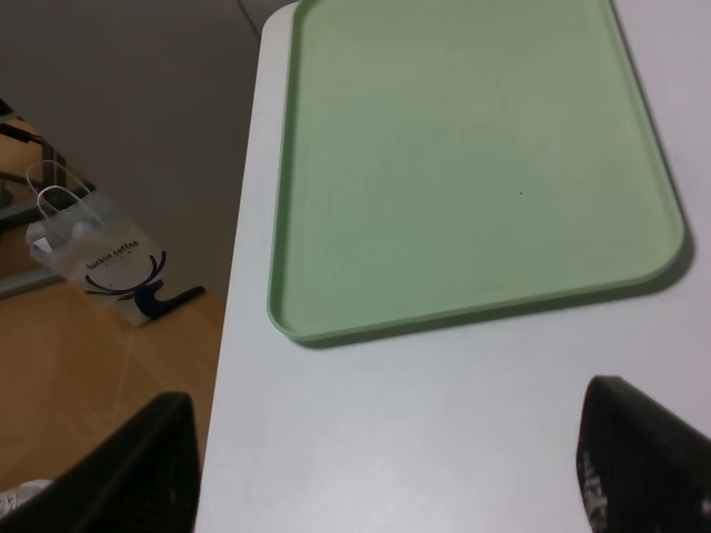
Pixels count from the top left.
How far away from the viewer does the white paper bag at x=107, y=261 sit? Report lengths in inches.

roughly 55.8 in

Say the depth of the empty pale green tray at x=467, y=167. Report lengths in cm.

roughly 47.4 cm

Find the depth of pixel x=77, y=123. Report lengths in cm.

roughly 94.6 cm

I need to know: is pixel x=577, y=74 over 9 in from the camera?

yes

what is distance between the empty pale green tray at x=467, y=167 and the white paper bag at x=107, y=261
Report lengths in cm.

roughly 111.6 cm

